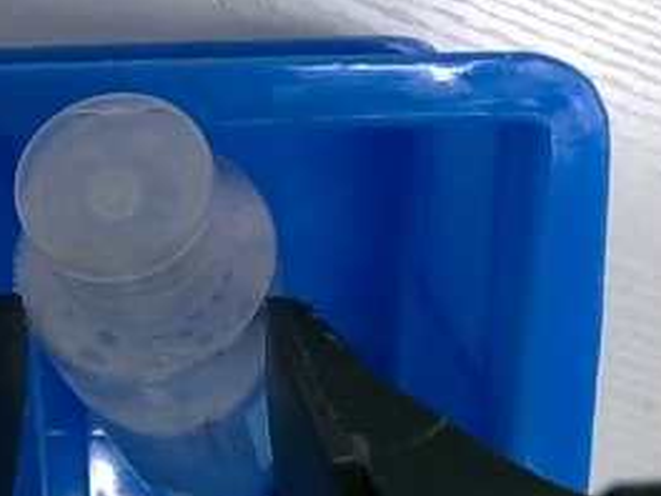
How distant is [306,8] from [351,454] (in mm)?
151

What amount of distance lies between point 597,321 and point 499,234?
21 mm

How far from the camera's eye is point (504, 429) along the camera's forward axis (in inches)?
6.66

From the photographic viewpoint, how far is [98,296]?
13.0 centimetres

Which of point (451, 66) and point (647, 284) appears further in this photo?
point (647, 284)

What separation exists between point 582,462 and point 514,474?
0.297 feet

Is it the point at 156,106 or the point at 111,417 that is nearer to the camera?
the point at 156,106

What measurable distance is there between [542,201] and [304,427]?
0.224ft

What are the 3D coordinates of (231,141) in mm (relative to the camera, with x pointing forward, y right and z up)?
(223, -23, 24)

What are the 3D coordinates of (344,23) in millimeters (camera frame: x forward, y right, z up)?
(221, 3, 50)

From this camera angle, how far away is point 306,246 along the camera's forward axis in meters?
0.232

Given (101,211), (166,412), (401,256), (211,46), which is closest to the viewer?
(101,211)

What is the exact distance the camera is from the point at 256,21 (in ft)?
0.716

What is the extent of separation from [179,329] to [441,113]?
0.048 m

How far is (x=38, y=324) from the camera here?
0.139 meters

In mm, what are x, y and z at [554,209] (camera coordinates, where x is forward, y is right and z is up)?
(152, 33, 6)

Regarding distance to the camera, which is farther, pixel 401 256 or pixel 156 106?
pixel 401 256

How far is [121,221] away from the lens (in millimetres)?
123

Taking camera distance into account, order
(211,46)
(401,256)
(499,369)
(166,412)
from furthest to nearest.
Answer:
(401,256), (211,46), (499,369), (166,412)

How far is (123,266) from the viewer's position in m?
0.123

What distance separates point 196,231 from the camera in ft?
0.410

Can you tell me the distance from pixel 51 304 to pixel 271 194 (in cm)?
9.9

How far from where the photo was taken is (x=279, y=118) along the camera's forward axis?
0.458ft
